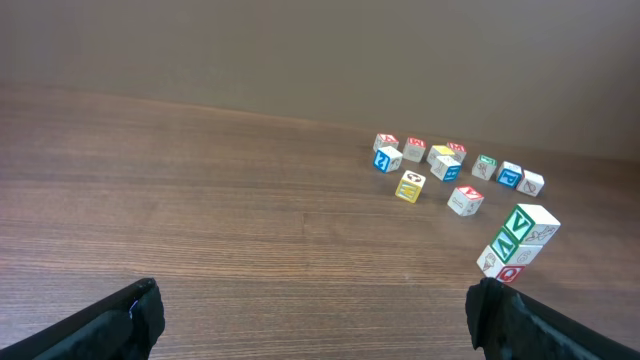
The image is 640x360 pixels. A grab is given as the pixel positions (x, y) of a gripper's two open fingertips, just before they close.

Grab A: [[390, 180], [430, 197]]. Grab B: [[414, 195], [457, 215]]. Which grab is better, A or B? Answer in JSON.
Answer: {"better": "A", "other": "finger_hits_object"}

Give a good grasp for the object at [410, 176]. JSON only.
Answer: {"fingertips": [[392, 184], [425, 198]]}

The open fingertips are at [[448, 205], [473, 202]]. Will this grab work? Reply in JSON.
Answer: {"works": true}

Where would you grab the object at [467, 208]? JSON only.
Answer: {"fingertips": [[443, 195], [482, 214]]}

